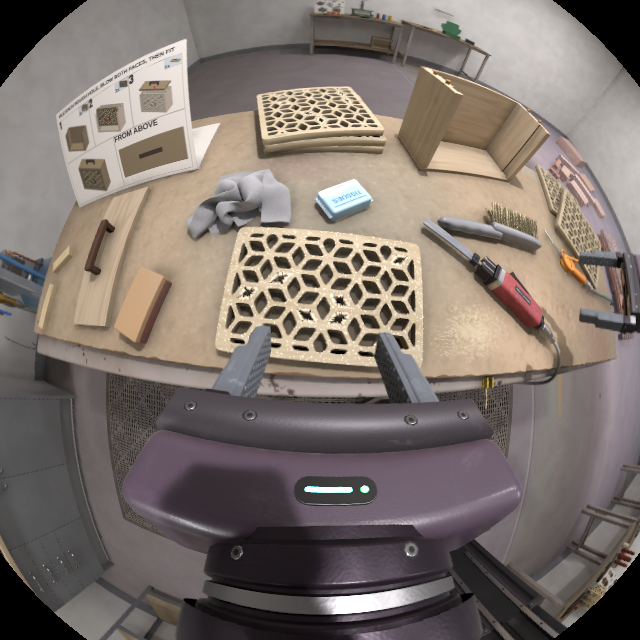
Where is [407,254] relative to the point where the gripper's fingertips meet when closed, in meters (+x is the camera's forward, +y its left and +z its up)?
(0.164, -0.126, 0.112)

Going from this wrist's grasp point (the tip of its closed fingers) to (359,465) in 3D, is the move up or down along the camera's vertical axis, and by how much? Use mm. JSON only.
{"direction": "down", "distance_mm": 21}

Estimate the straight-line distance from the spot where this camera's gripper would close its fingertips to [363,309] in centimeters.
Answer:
17.5

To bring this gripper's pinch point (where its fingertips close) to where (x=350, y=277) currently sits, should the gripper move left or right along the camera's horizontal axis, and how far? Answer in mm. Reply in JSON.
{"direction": "right", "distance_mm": 38}

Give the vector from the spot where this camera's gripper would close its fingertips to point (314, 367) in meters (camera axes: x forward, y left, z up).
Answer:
(0.144, 0.010, -0.047)

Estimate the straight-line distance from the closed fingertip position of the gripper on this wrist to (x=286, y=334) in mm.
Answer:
141

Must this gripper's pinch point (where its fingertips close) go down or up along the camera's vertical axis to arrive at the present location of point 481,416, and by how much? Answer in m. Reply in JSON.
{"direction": "down", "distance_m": 0.019}

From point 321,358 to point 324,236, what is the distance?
17.2cm

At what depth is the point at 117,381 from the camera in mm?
971

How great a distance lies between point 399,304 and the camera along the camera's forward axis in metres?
0.324

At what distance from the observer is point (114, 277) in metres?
0.313

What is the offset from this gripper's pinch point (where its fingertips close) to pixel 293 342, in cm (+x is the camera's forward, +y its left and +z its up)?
(13.2, 3.6, -1.3)

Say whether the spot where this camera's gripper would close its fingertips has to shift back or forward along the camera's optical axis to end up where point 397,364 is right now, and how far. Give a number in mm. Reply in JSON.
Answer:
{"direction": "back", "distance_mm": 41}

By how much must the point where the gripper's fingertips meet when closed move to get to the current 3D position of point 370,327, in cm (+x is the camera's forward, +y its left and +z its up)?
(15.7, -6.6, 0.5)

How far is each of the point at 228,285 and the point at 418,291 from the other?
0.868 feet

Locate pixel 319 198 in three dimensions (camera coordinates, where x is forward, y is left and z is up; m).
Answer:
(0.344, 0.001, 0.192)

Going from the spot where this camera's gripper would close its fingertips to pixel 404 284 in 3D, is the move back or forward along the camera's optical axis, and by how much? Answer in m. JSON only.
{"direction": "forward", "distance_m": 0.153}

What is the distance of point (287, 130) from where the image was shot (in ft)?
1.149

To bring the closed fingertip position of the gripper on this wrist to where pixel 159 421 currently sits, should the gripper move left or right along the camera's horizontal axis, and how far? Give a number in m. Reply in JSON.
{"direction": "left", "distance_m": 0.052}

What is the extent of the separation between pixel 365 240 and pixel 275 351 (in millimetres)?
200
